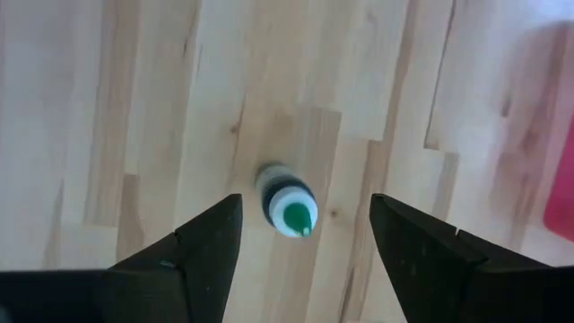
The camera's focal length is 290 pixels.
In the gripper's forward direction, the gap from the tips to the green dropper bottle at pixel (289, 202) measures 5.3 cm.
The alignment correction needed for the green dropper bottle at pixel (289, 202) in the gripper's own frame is 0.9 cm to the left and 2.6 cm down.
